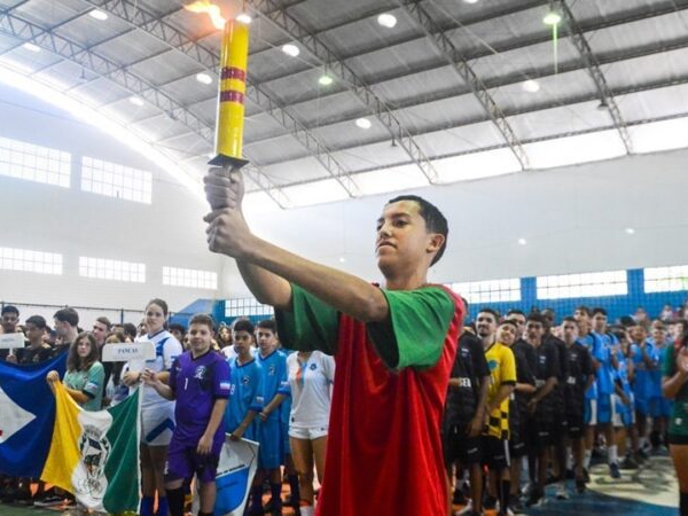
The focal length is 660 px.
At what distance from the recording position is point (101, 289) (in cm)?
2136

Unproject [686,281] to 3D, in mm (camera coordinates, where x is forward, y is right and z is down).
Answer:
(15978, 8446, 581)

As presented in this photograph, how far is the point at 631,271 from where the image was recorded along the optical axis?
55.1ft

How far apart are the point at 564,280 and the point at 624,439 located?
9.80 metres

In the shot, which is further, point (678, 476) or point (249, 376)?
point (249, 376)

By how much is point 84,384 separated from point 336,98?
13724 millimetres

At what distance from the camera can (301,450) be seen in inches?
216

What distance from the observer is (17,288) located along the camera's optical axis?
1956 cm

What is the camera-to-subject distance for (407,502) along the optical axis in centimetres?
149

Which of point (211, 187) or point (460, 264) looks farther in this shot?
point (460, 264)

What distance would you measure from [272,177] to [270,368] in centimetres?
1758

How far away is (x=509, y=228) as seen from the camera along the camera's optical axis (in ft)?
63.0

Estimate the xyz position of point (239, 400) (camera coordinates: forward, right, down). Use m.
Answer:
(6.17, -0.96, 1.31)

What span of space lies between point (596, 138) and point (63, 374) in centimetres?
1498

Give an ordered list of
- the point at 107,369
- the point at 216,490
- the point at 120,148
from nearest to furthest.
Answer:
the point at 216,490 → the point at 107,369 → the point at 120,148

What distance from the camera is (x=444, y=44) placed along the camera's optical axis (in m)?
15.5

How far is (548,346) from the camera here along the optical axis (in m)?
6.80

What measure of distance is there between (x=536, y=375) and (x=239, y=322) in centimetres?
303

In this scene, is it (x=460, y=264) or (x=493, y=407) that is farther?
(x=460, y=264)

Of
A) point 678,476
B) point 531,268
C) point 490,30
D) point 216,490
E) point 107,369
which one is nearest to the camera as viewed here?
point 678,476

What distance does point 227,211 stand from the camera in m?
1.17

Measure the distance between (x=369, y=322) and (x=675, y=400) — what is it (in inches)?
134

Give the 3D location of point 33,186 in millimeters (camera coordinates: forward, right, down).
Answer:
(20387, -9235, -2139)
